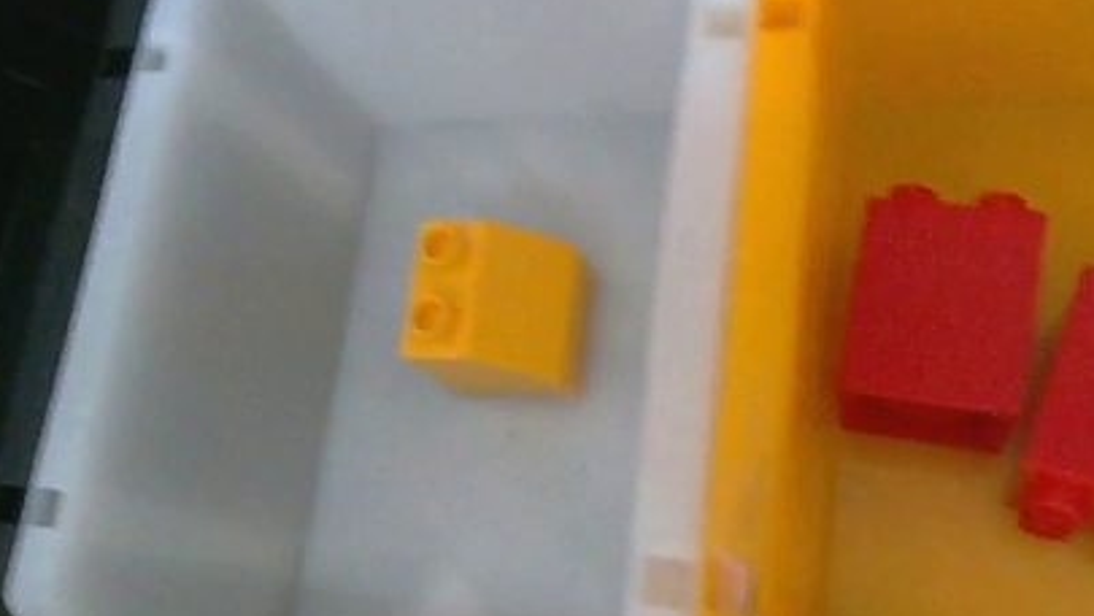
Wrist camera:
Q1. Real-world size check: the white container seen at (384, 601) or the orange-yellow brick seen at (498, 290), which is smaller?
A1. the orange-yellow brick

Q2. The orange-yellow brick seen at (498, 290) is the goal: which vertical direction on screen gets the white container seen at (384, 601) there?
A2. up

